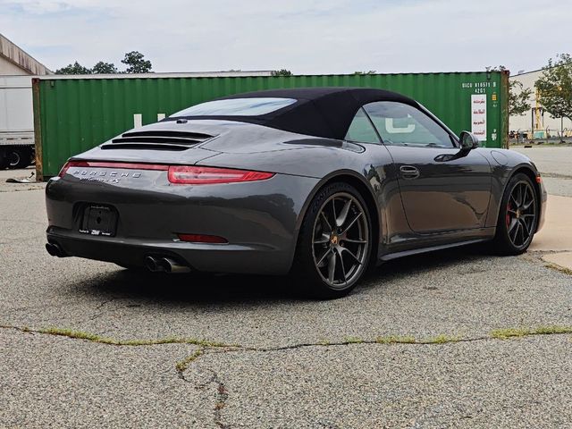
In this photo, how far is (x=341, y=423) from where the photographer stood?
2.52m

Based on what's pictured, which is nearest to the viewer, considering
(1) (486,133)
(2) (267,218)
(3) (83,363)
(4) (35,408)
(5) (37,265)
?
(4) (35,408)

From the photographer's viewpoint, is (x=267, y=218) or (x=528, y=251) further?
(x=528, y=251)

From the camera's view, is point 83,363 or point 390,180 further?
point 390,180

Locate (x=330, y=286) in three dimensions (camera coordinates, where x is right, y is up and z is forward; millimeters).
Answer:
(257, -419, 4363)

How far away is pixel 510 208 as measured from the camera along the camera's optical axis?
19.9 feet

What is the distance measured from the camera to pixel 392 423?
2.52 metres

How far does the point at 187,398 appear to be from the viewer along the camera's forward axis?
2.74 m

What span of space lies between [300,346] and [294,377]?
0.46 metres

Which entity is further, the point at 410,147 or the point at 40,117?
the point at 40,117

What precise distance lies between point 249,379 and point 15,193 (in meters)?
12.9

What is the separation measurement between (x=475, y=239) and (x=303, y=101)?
1.83 m

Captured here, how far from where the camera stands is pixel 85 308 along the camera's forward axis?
4191 mm

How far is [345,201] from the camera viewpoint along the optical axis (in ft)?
14.8

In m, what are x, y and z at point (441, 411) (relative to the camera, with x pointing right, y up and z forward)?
(0.54, -0.69, 2.62)

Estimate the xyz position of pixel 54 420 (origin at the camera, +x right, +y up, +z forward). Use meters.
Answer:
(-0.78, -0.70, 2.53)

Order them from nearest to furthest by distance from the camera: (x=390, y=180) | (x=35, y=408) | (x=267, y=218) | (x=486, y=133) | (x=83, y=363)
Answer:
(x=35, y=408), (x=83, y=363), (x=267, y=218), (x=390, y=180), (x=486, y=133)

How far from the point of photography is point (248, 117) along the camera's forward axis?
4.61 m

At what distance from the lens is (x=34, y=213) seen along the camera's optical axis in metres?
10.2

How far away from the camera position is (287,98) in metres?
4.91

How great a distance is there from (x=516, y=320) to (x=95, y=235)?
234cm

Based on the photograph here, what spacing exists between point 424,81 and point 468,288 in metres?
13.8

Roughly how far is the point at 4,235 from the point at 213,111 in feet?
12.1
